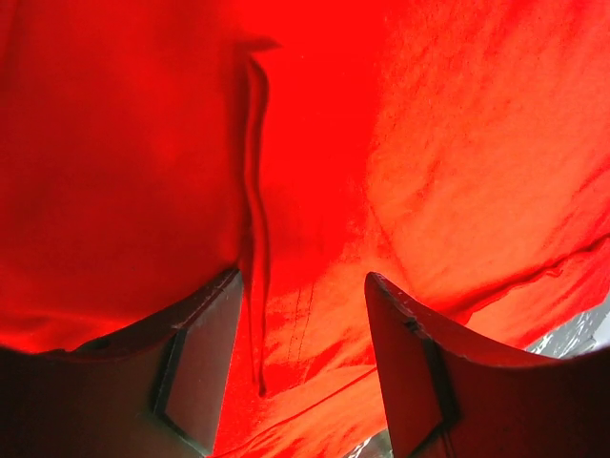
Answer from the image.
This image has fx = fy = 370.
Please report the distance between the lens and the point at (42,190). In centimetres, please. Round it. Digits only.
10
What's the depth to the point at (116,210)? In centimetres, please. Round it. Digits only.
11
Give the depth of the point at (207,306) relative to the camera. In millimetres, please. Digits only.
103
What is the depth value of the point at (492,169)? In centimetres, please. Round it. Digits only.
22
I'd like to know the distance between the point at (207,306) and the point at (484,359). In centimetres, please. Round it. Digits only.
7
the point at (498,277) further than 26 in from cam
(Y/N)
N
